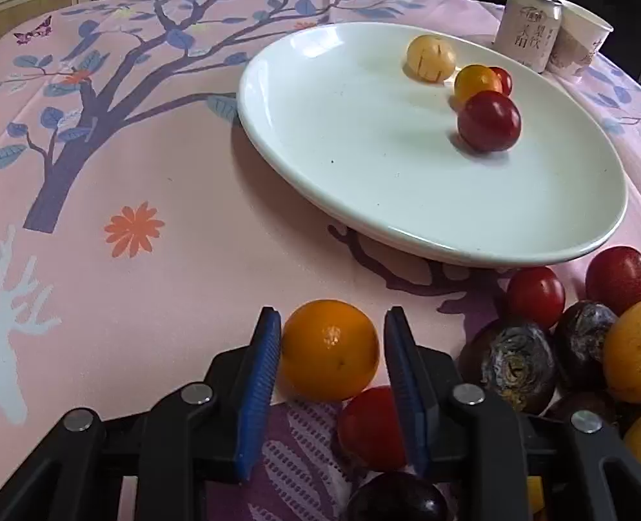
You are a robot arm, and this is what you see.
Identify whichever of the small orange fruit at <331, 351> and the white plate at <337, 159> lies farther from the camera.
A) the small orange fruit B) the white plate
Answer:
B
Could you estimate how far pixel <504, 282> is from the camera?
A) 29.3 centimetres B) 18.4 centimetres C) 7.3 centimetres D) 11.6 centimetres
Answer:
B
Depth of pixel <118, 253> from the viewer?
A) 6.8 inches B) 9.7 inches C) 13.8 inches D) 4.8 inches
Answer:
A
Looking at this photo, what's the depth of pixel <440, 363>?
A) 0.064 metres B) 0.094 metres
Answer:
B
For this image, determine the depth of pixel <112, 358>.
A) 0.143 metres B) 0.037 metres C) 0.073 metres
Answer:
A
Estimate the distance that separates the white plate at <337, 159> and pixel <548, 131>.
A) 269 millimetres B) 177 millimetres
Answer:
B
